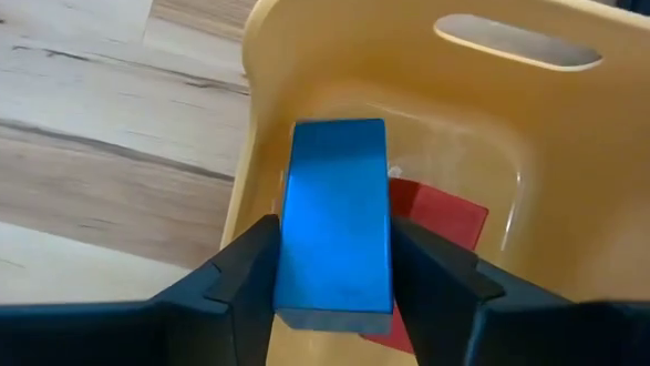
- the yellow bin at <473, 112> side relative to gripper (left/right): right
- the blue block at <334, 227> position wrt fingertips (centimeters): left by 0.2, up by 0.9, back by 1.5
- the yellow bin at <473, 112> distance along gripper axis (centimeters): 5.6
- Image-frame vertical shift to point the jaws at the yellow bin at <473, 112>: up
